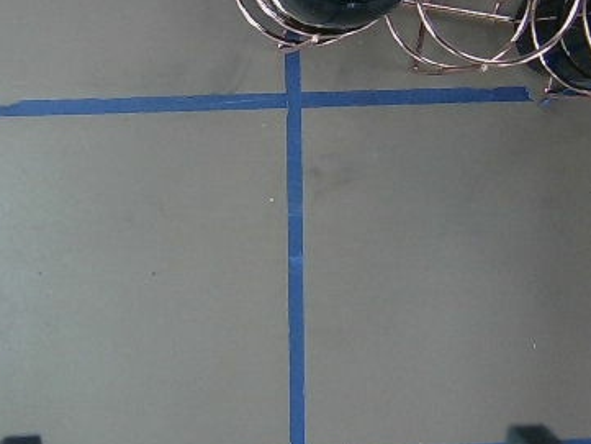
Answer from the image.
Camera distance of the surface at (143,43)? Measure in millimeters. 462 mm
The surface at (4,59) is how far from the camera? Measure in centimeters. 45.1 cm
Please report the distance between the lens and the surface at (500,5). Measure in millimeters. 489 mm
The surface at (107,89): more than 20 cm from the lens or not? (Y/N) Y
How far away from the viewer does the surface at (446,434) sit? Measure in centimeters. 53.2 cm
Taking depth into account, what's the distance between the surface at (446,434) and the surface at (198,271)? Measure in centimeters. 20.0 cm
